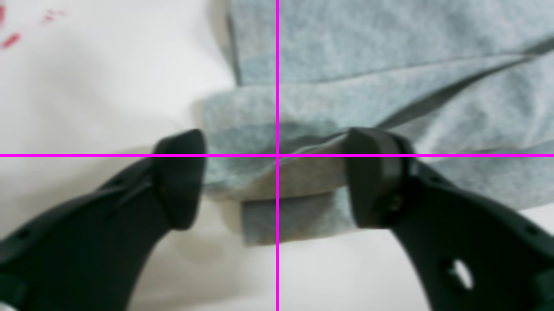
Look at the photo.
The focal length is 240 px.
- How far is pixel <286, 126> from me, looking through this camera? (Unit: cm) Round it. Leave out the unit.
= 14
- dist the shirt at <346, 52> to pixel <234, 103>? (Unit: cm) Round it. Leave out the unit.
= 7
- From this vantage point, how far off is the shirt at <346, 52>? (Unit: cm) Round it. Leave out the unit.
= 14
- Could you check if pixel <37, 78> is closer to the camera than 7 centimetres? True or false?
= False.
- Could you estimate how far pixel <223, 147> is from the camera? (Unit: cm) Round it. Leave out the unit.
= 14
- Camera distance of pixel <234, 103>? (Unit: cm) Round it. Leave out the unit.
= 14
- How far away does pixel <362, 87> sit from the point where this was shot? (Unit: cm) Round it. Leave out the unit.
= 14
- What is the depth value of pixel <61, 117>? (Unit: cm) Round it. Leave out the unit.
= 17
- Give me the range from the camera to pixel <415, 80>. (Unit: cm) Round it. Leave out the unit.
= 13
